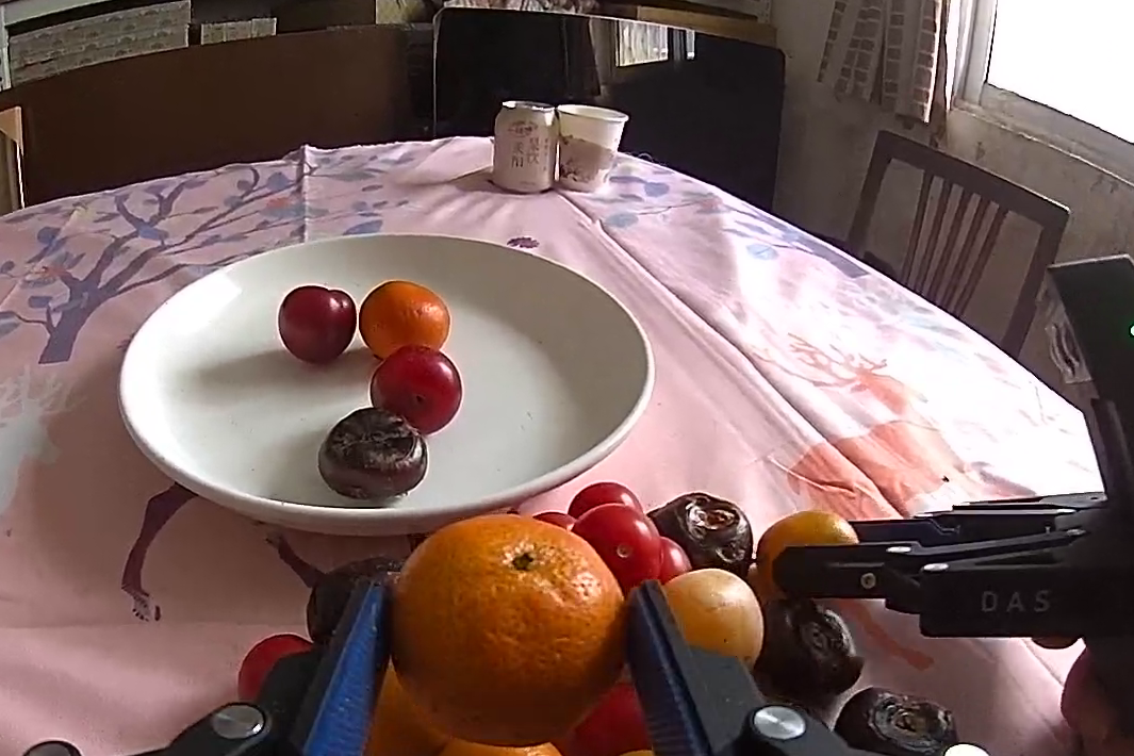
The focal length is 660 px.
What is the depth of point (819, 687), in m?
0.176
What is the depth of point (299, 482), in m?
0.259
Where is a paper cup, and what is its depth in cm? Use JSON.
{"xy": [588, 147], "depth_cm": 62.2}
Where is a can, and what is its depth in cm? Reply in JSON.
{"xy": [524, 147], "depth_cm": 61.2}
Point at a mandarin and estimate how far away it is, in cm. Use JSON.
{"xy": [511, 626], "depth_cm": 10.4}
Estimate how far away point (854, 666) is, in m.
0.184
